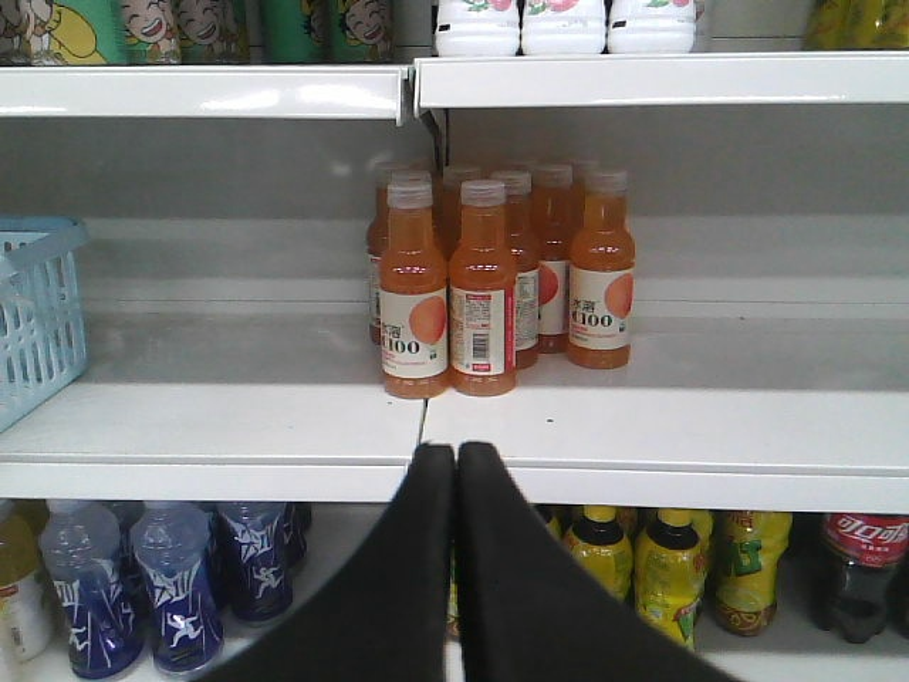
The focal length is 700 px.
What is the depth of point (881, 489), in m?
0.533
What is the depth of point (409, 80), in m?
0.458
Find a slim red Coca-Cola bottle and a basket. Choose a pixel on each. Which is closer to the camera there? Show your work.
Slim red Coca-Cola bottle: at (862, 543), depth ~ 70.7 cm
Basket: at (43, 327), depth ~ 63.7 cm
Depths: 63.7 < 70.7
Closer: basket
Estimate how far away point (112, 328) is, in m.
0.835
